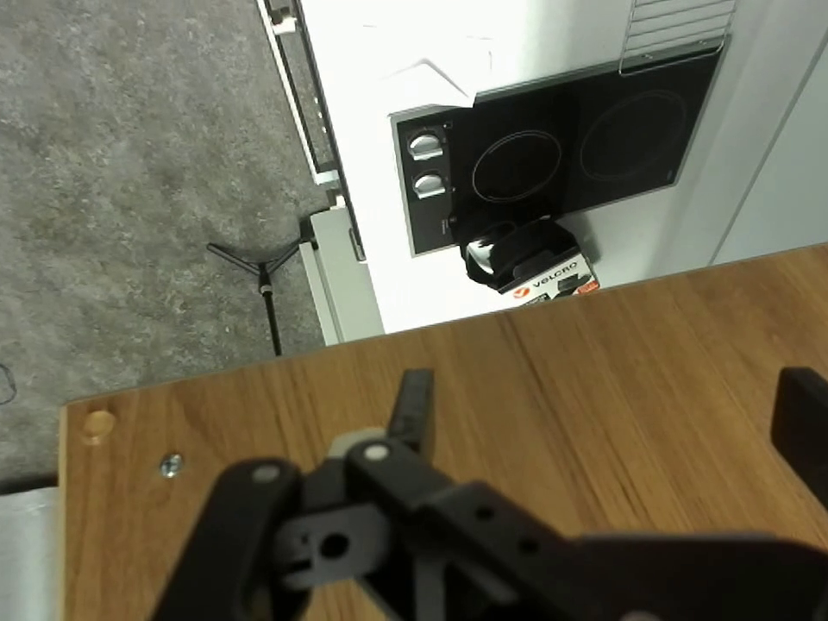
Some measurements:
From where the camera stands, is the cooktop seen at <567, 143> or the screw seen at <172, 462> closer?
the screw

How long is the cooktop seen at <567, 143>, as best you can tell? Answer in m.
0.476 m

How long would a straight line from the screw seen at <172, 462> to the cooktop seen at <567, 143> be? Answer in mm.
808 mm

